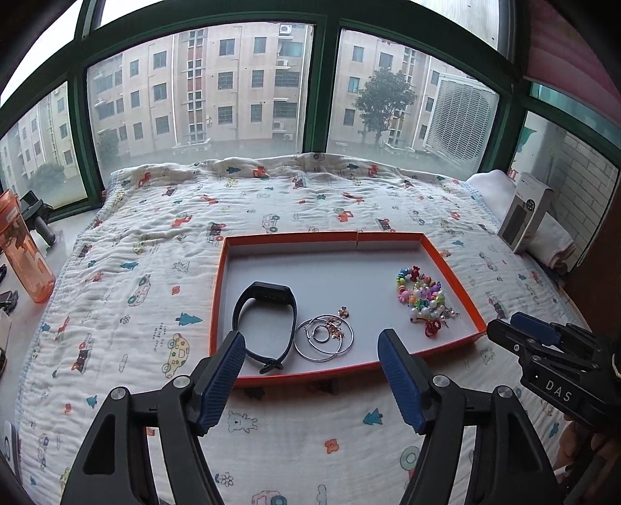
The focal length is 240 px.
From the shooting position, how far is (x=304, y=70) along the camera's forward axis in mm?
386

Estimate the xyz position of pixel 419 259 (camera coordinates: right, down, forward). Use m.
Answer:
(0.168, -0.017, 0.344)

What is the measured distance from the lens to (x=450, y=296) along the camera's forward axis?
0.29m

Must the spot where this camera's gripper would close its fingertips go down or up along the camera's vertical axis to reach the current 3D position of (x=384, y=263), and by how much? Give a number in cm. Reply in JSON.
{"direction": "up", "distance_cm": 4.4}

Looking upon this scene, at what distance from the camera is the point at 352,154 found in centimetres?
54.9

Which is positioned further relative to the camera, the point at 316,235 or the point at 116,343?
the point at 316,235

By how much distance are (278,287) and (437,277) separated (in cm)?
23.0

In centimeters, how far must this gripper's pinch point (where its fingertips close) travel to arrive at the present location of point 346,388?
10.8

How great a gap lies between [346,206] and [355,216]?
3.9 centimetres

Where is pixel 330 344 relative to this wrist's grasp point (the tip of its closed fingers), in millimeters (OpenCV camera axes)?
(19, 40, 103)

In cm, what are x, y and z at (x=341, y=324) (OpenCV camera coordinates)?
(3.2, 5.9, 25.2)

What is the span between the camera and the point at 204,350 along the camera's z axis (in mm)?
213

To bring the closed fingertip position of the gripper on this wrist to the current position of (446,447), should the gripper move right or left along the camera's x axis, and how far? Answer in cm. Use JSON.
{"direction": "right", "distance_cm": 3.7}

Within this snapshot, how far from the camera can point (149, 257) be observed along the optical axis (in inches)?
11.82

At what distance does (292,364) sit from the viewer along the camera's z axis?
214mm

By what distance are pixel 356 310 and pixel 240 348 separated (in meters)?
0.18

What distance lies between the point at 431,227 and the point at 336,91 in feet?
1.21

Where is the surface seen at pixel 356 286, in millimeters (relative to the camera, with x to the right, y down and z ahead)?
(56, 21, 293)

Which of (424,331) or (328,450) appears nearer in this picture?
(328,450)

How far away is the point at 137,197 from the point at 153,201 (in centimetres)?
6.4

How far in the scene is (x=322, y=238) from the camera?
327 millimetres

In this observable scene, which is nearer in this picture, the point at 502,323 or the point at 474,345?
the point at 502,323

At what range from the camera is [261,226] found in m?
0.37

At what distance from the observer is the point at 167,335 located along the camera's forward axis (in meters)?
0.22

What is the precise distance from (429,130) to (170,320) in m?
0.73

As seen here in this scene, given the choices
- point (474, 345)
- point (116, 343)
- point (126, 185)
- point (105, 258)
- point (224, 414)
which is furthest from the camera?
point (126, 185)

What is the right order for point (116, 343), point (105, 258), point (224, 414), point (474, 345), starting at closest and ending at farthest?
point (224, 414) → point (116, 343) → point (474, 345) → point (105, 258)
